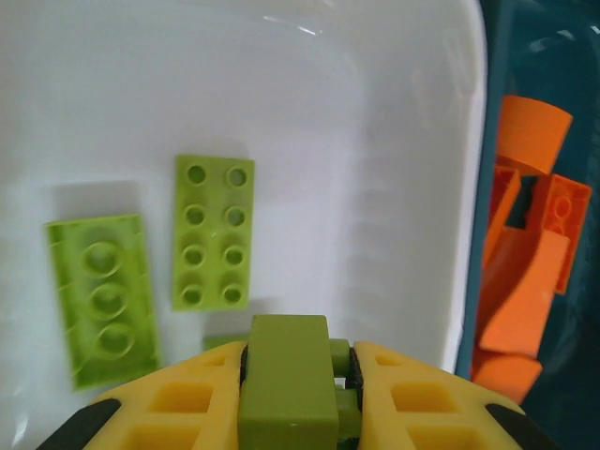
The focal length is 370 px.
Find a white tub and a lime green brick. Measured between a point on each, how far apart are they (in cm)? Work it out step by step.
White tub: pixel (352, 98), depth: about 17.0 cm
Lime green brick: pixel (213, 187), depth: about 14.8 cm
Offset across the image: about 7.4 cm
Depth offset = 17.0 - 14.8 = 2.2 cm
Total distance = sqrt(offset across the image^2 + depth offset^2) = sqrt(7.4^2 + 2.2^2) = 7.7 cm
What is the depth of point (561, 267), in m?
0.205
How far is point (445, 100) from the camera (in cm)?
13.3
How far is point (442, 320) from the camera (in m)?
0.132
